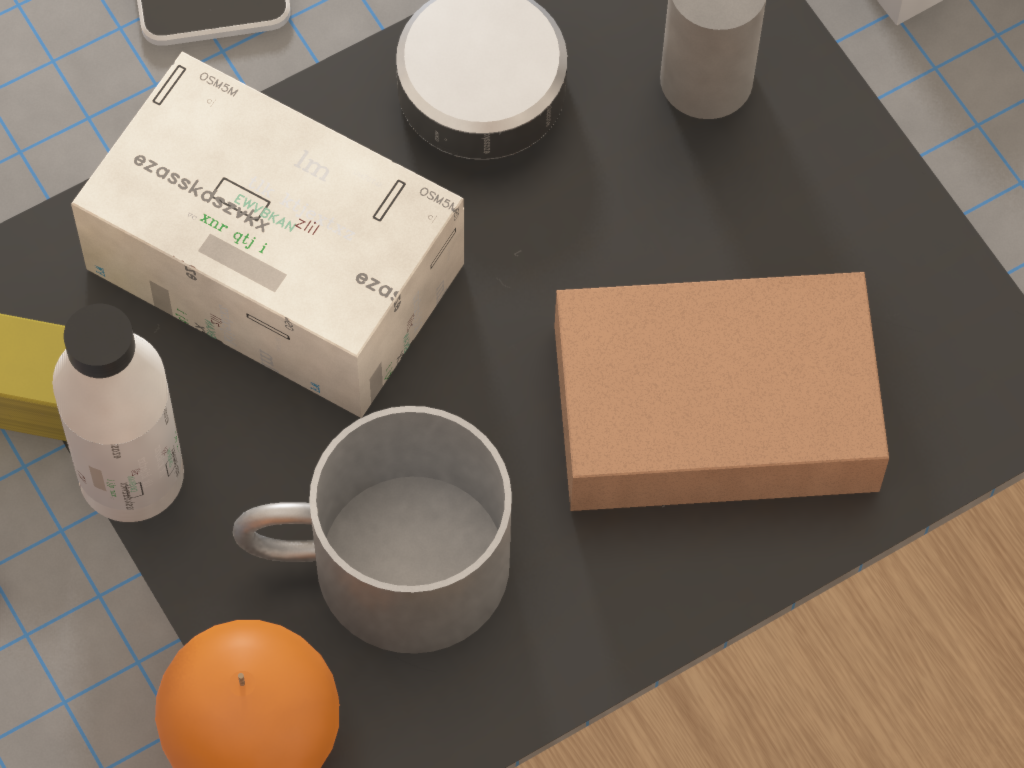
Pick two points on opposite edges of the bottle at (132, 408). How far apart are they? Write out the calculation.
True size ≈ 4.9 cm
Opposite edges: (63, 425), (170, 399)
Apparent size = sqrt((170 - 63)^2 + (425 - 399)^2) = 110 px
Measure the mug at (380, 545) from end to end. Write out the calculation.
True size ≈ 11.3 cm
Opposite edges: (330, 610), (473, 426)
Apparent size = sqrt((473 - 330)^2 + (610 - 426)^2) = 233 px
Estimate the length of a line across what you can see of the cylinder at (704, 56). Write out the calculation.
True size ≈ 4.5 cm
Opposite edges: (663, 52), (755, 61)
Apparent size = sqrt((755 - 663)^2 + (61 - 52)^2) = 92 px
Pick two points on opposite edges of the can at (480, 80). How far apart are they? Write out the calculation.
True size ≈ 8.3 cm
Opposite edges: (397, 80), (565, 80)
Apparent size = 565 - 397 = 168 px
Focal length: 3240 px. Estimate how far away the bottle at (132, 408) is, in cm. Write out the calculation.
Depth = focal length * true size / apparent size = 3240 * 4.9 / 110 = 144.3 cm
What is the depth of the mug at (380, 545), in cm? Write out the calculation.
Depth = focal length * true size / apparent size = 3240 * 11.3 / 233 = 157.1 cm
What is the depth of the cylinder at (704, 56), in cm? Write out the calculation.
Depth = focal length * true size / apparent size = 3240 * 4.5 / 92 = 158.5 cm
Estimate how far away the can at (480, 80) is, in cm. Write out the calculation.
Depth = focal length * true size / apparent size = 3240 * 8.3 / 168 = 160.1 cm
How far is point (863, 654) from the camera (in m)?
2.422
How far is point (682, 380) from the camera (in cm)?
152.6
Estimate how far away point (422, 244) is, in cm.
152.3
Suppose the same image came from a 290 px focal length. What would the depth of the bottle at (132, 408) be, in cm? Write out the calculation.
Depth = focal length * true size / apparent size = 290 * 4.9 / 110 = 12.9 cm
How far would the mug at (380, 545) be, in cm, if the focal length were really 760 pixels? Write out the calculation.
Depth = focal length * true size / apparent size = 760 * 11.3 / 233 = 36.9 cm
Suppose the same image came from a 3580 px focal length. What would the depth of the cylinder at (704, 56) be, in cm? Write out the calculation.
Depth = focal length * true size / apparent size = 3580 * 4.5 / 92 = 175.1 cm
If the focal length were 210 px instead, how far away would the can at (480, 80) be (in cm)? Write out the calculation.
Depth = focal length * true size / apparent size = 210 * 8.3 / 168 = 10.4 cm
